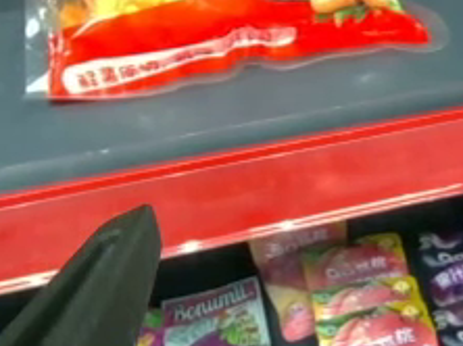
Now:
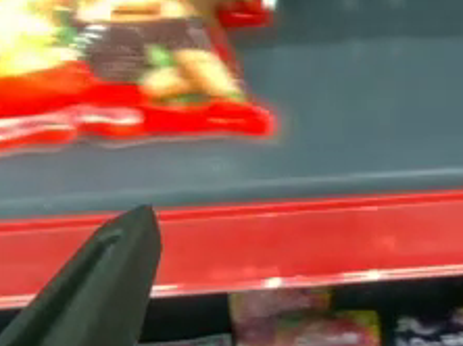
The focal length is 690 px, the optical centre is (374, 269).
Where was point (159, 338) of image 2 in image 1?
[186, 292]
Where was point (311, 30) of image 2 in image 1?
out of view
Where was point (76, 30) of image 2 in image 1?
out of view
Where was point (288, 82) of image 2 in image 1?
out of view
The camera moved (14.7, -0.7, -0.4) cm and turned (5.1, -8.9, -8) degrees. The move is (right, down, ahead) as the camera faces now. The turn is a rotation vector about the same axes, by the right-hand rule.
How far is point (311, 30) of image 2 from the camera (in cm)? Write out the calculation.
Same point in image 1: out of view, so can't triangulate
Estimated depth ≈ 43.1 cm
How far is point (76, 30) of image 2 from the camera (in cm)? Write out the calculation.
Same point in image 1: out of view, so can't triangulate
Estimated depth ≈ 32.3 cm
